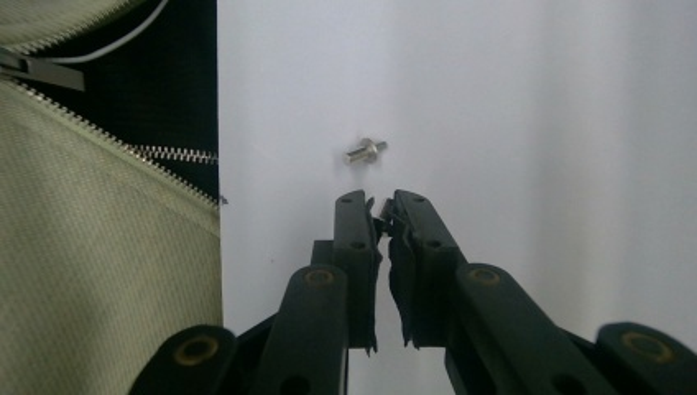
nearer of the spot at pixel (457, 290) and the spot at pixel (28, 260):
the spot at pixel (457, 290)
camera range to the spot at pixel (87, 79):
14.4 centimeters
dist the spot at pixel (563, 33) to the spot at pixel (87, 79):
18.3 centimeters
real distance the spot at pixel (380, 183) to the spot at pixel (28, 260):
13.3 centimeters
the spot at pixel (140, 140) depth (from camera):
15.2 centimeters
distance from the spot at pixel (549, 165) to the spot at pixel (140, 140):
16.4 centimeters
